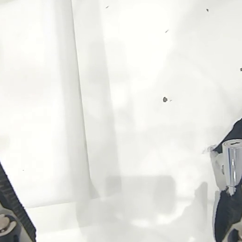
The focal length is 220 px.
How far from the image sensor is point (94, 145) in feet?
0.778

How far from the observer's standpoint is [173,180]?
20.8cm

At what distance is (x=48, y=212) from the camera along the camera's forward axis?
22.4cm

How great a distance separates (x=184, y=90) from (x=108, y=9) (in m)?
0.135

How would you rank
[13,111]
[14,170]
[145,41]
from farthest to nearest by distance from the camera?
[145,41] → [13,111] → [14,170]

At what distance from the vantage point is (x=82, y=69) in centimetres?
26.8

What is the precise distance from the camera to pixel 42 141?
0.209 metres

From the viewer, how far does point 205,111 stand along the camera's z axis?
8.72 inches

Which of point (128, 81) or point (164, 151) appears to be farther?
point (128, 81)

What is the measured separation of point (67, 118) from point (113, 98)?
0.194 ft

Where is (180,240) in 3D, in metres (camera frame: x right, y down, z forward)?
(0.055, 0.109, 0.189)

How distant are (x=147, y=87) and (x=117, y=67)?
0.041 meters

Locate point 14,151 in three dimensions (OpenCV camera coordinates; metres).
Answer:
(-0.104, 0.029, 0.218)

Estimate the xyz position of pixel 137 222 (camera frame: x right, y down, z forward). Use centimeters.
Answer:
(1.6, 9.7, 20.3)

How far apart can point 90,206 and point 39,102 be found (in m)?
0.113

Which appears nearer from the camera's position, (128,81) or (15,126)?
(15,126)

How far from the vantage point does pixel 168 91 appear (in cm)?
23.6

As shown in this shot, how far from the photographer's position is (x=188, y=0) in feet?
0.859

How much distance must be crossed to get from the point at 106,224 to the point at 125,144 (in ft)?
0.270

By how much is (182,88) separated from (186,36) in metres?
0.059

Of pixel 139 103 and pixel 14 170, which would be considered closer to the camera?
pixel 14 170

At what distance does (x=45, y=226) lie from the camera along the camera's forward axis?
22.0 centimetres

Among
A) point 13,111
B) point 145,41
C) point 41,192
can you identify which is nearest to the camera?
point 41,192
